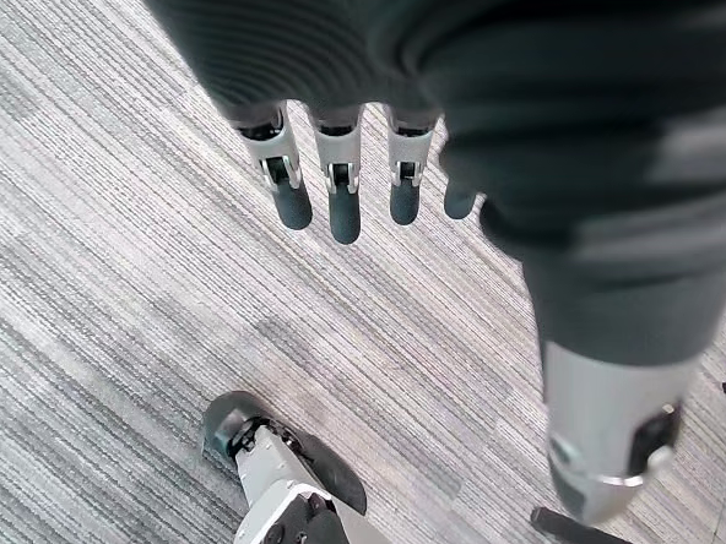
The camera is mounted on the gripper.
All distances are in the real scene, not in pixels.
Question: What distance is there between the spot at x=550, y=357 and the spot at x=120, y=179?
Answer: 0.458 metres

Question: Of the spot at x=385, y=1 and the spot at x=326, y=241, which one is farther from the camera?
Answer: The spot at x=326, y=241

Question: Distance to the spot at x=694, y=398 exceeds distance to the spot at x=622, y=391 by how much?
Answer: 0.430 metres

Question: Could you check which is nearer to the camera, the spot at x=120, y=179 or the spot at x=698, y=406?
Answer: The spot at x=120, y=179

Question: Along the viewing direction, how far away is the spot at x=550, y=357?
Answer: 0.060 metres

